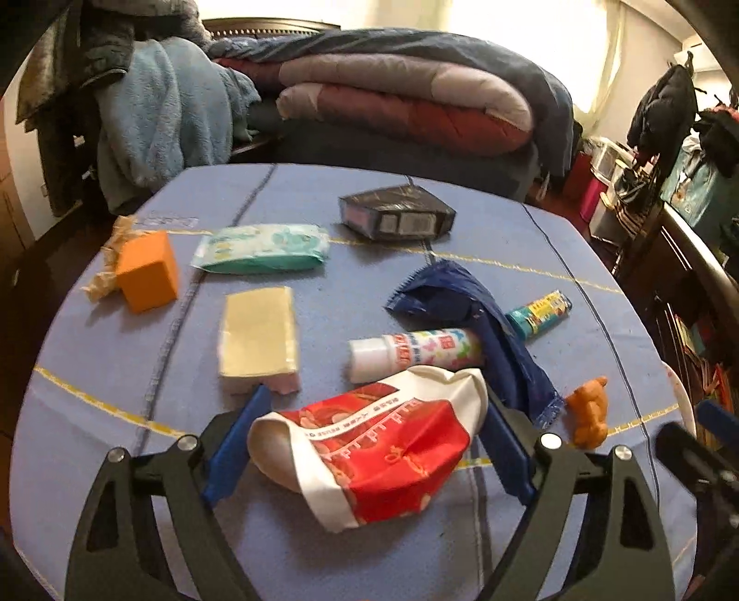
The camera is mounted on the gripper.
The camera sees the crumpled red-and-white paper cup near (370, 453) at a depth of 7.2 centimeters.
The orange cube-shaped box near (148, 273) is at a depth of 13.0 centimeters.
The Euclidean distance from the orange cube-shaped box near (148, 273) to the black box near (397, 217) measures 17.4 centimeters.
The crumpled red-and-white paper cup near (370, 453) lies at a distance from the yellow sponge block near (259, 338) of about 8.0 centimeters.
